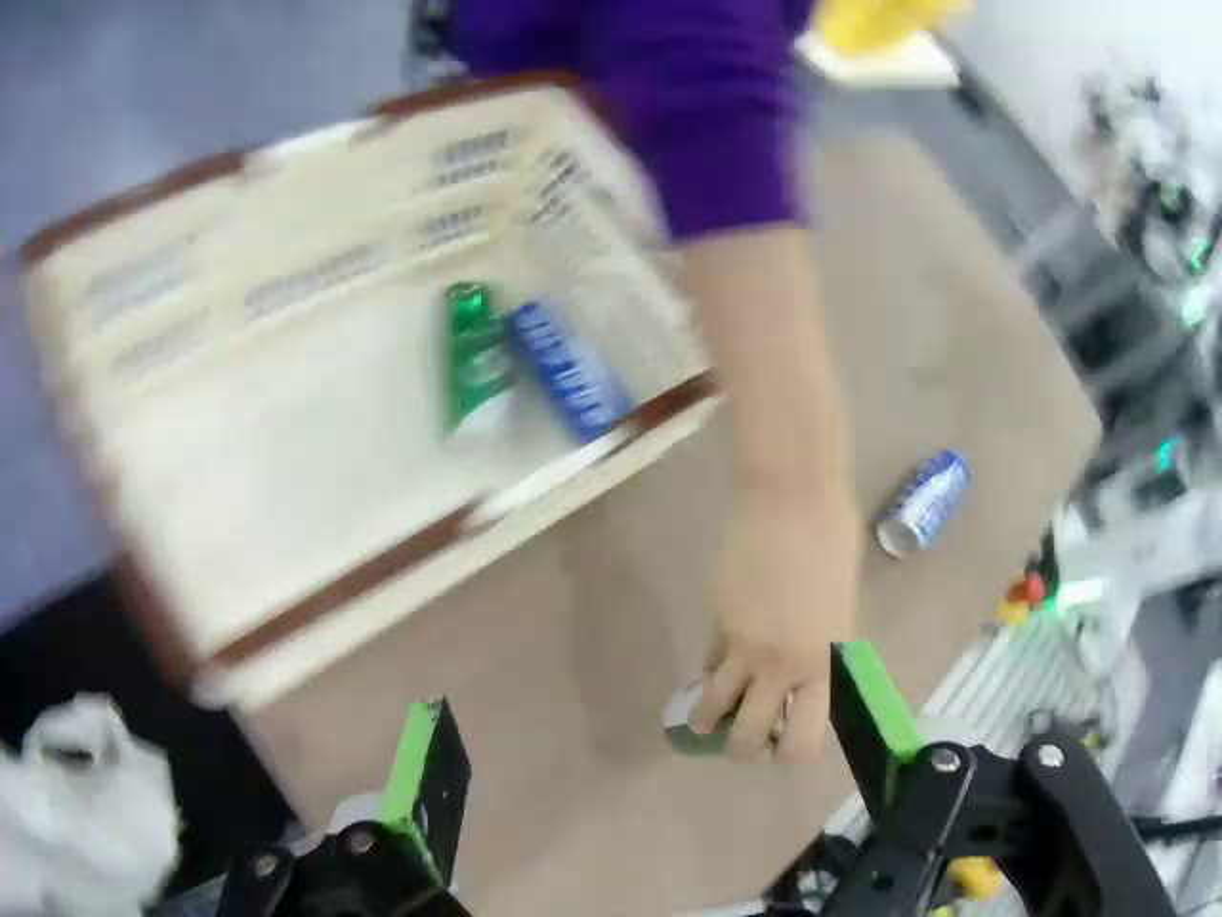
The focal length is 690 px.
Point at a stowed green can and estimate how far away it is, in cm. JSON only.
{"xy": [482, 367], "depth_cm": 50.3}
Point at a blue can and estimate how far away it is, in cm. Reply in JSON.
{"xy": [927, 501], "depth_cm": 64.1}
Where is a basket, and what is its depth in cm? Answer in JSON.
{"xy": [239, 316], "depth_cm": 43.9}
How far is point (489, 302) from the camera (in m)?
0.52
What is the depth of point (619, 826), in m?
0.47
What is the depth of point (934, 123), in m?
2.51
